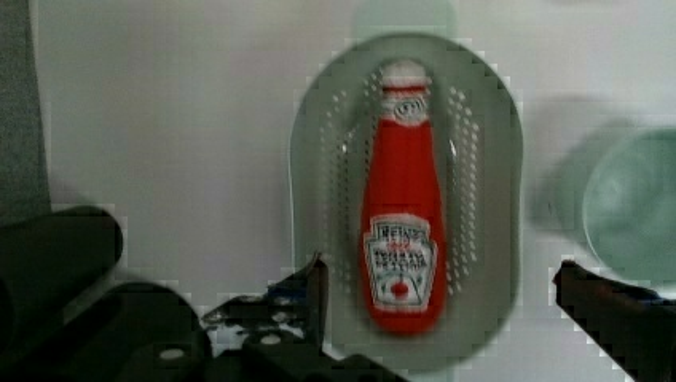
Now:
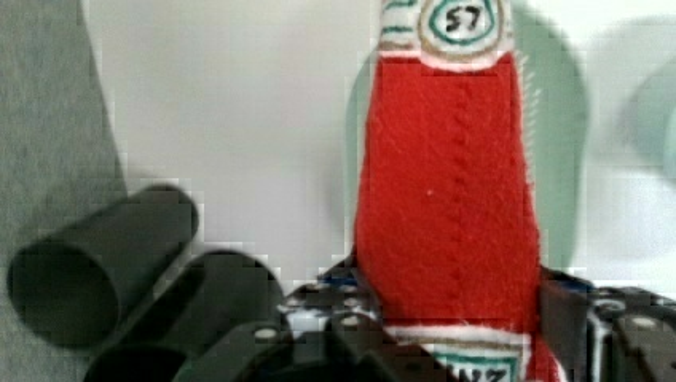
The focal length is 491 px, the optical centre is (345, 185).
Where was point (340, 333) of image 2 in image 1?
on the gripper
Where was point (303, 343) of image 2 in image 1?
on the gripper
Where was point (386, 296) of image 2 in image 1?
moved
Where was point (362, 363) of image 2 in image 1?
on the gripper
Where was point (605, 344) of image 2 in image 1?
on the gripper
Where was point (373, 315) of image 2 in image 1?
on the gripper
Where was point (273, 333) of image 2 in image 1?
on the gripper
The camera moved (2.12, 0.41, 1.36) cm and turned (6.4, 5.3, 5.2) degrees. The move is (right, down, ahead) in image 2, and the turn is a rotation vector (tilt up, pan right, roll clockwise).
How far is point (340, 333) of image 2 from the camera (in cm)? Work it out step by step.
In image 1: it moves with the camera, so can't triangulate
Depth by eye ≈ 10.4 cm
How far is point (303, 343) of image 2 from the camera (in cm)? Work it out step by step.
In image 1: it moves with the camera, so can't triangulate
Depth by eye ≈ 11.1 cm
